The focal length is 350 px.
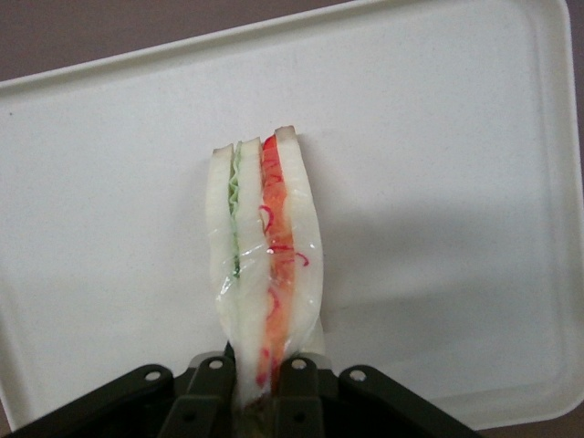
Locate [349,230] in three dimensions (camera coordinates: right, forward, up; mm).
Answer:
(34, 219, -4)

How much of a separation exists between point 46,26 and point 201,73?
9.6cm

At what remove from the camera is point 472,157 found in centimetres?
21.0

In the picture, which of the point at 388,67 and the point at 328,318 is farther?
the point at 328,318

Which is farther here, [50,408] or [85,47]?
[50,408]

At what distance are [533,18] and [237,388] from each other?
24.3cm

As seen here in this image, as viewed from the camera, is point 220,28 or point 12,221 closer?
point 220,28

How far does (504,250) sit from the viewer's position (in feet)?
0.714

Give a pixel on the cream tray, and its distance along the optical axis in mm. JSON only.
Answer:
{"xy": [437, 163], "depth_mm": 212}

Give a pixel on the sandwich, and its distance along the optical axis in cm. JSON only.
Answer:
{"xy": [265, 246], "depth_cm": 14.6}

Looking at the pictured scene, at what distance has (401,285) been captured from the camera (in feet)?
0.733

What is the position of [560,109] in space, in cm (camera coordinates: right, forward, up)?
(15.4, 20.3, 6.6)

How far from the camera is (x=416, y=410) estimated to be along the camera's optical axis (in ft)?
0.308

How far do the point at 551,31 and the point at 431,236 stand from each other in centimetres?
13.1

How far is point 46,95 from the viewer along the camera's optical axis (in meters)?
0.214

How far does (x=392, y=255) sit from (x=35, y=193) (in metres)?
0.230

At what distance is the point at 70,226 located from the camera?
0.226m

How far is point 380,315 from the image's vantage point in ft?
0.744

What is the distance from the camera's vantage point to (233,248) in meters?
0.149
